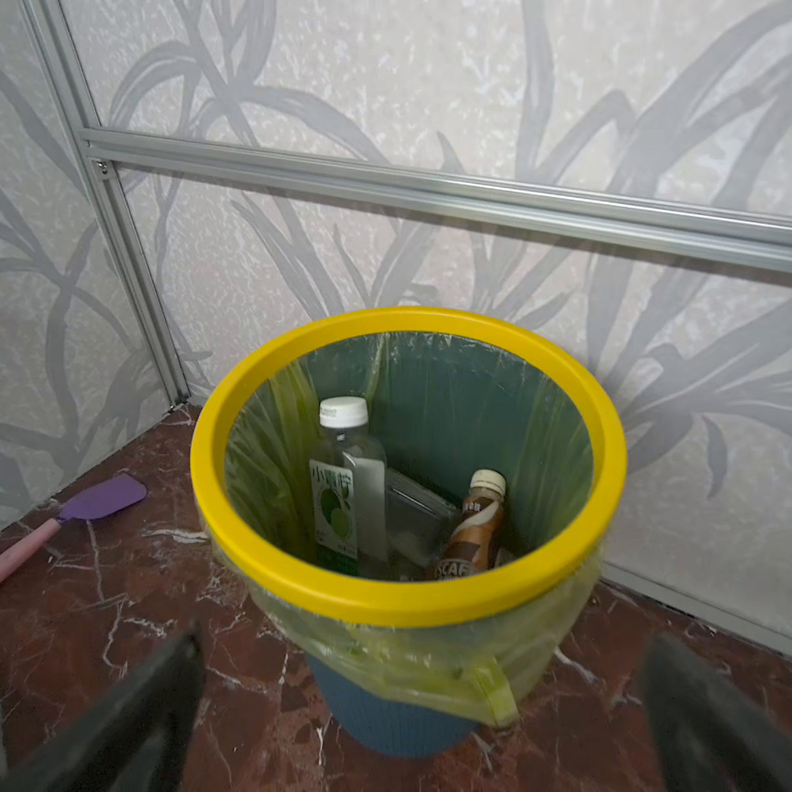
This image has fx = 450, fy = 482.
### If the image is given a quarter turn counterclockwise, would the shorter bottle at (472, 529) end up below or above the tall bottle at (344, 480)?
above

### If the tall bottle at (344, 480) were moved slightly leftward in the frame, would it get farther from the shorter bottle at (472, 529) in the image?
yes

